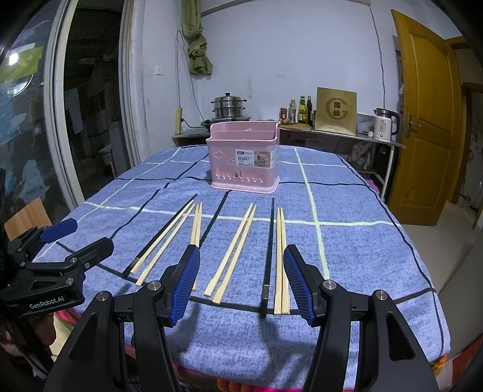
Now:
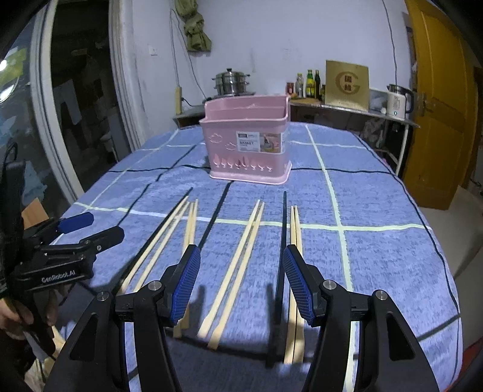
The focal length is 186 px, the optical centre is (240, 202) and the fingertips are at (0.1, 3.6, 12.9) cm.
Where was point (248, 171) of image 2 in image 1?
[244, 182]
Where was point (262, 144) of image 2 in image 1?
[255, 160]
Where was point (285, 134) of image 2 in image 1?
[275, 153]
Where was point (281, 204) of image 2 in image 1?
[269, 207]
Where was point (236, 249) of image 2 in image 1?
[234, 236]
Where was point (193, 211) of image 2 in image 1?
[199, 210]
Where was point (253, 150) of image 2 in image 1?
[248, 165]
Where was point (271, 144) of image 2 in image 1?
[263, 160]
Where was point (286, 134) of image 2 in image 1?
[275, 154]
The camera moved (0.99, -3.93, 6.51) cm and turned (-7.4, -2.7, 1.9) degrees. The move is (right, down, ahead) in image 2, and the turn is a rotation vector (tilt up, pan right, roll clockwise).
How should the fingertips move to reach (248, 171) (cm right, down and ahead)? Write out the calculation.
Match in image 1: (244, 182)
Lens distortion: small
With the camera's turn undone = (244, 182) rotated by (7.4, 2.7, -1.9) degrees = (252, 157)
Disparity in y = 157 − 171 = -14 px
Pixels from centre = 157 − 202 = -45 px
Depth = (focal length × move down − pixels from centre × move ahead) / disparity = (186 × (-3.93) − (-45) × 6.51) / (-14) = (-730.98 − (-292.95)) / (-14) = -438.03 / (-14) = 31.3 cm
Right of the camera ≈ 1.5 cm
Down from the camera ≈ -5.3 cm
From the fingertips = (right, down, depth) − fingertips = (1.5, -5.3, 31.3) − (0.1, 3.6, 12.9) = (1.4, -8.9, 18.4) cm
Is that point where the fingertips would close? no
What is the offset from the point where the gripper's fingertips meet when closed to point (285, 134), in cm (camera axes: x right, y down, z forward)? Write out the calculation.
Match in image 1: (275, 153)
Lens distortion: too large to triangulate
Estimated depth ≈ 27.0 cm
Right of the camera ≈ 7.0 cm
Down from the camera ≈ -10.6 cm
From the fingertips = (right, down, depth) − fingertips = (7.0, -10.6, 27.0) − (0.1, 3.6, 12.9) = (6.9, -14.2, 14.1) cm
Is that point where the fingertips would close? no
